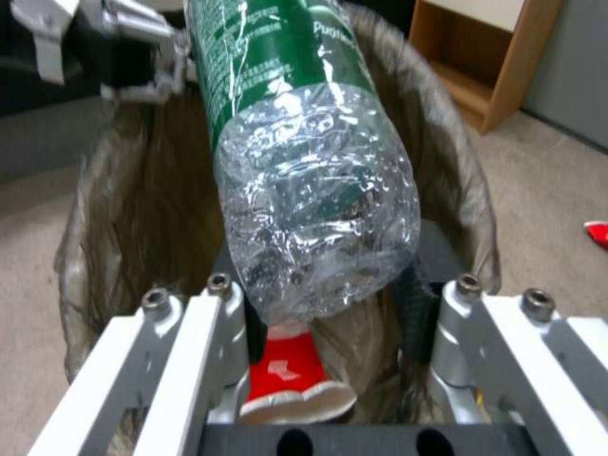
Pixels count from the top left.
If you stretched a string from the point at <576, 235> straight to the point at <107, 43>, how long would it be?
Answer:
about 1018 mm
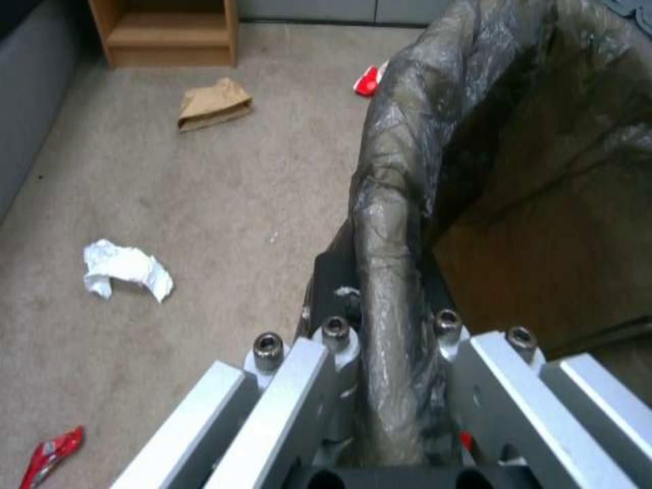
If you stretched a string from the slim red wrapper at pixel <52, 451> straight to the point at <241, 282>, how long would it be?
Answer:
about 315 mm
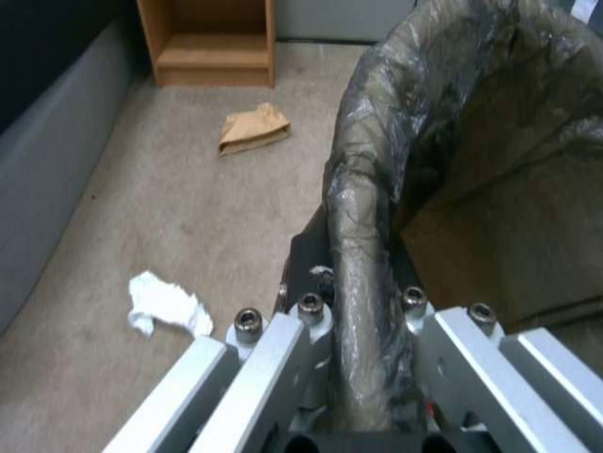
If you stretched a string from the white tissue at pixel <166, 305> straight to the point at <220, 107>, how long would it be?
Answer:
about 572 mm
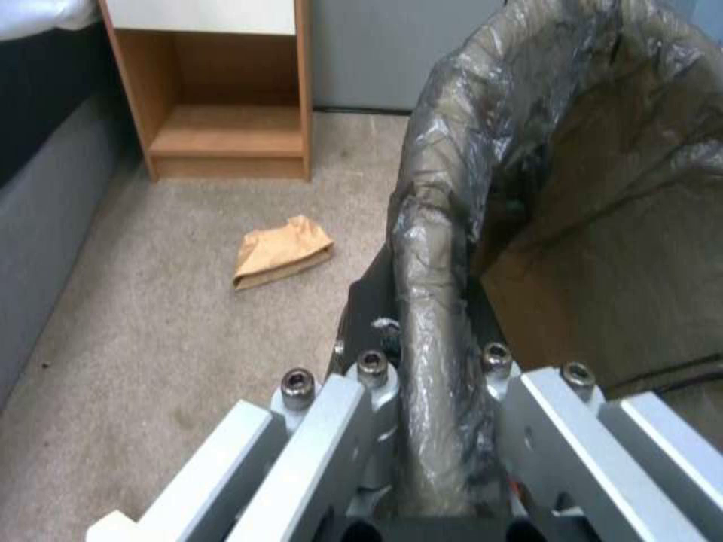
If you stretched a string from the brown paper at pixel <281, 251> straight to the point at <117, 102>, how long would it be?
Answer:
about 561 mm
